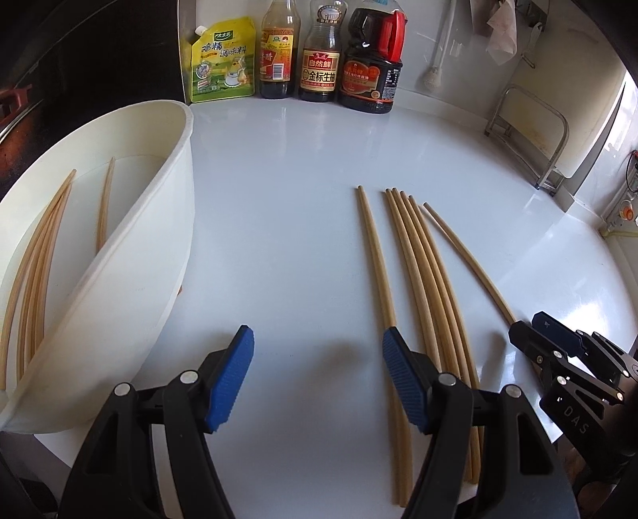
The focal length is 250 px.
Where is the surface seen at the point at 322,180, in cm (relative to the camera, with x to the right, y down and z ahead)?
(0.4, -7.9, 21.2)

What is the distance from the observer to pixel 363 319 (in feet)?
0.458

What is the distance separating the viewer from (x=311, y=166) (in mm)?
224

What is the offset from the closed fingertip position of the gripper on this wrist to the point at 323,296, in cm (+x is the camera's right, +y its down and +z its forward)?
(0.3, -1.8, 1.5)

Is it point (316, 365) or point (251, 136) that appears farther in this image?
point (251, 136)

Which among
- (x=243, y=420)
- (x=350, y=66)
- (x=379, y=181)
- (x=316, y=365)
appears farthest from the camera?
(x=350, y=66)

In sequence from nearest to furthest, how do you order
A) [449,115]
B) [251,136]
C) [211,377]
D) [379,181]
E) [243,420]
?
1. [211,377]
2. [243,420]
3. [379,181]
4. [251,136]
5. [449,115]

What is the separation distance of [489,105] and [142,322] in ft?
2.270

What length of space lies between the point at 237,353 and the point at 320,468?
72mm

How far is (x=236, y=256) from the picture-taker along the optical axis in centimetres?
15.6

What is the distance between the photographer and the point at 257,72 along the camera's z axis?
12.89 inches

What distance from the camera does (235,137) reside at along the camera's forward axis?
253 millimetres

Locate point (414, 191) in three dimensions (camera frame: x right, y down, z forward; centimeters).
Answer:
(9.6, -7.6, 22.1)

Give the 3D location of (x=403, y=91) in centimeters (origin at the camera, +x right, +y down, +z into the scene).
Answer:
(17.3, -35.9, 38.2)

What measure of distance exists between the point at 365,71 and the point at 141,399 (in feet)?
1.446

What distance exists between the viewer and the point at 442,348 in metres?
0.130

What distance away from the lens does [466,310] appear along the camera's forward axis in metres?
0.149

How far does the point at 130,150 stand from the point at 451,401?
30.9 centimetres

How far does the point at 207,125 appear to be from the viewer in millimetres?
275

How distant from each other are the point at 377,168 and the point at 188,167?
0.190 metres

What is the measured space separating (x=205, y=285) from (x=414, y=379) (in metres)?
0.127

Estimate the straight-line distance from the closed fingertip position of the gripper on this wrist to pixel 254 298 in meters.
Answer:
0.042

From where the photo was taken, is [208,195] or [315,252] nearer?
[315,252]

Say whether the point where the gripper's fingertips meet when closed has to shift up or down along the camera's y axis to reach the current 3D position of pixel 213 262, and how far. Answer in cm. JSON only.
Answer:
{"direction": "up", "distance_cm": 3.8}

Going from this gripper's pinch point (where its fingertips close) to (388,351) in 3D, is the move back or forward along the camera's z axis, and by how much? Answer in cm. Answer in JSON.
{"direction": "back", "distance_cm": 2.1}

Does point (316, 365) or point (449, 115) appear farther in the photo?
point (449, 115)

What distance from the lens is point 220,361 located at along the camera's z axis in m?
0.085
